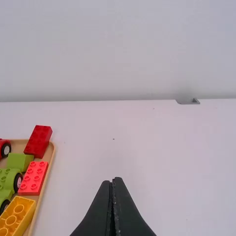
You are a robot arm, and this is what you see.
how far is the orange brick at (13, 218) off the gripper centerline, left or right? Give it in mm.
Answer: 125 millimeters to the left.
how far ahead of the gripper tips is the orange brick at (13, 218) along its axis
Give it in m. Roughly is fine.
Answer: 0.09 meters.
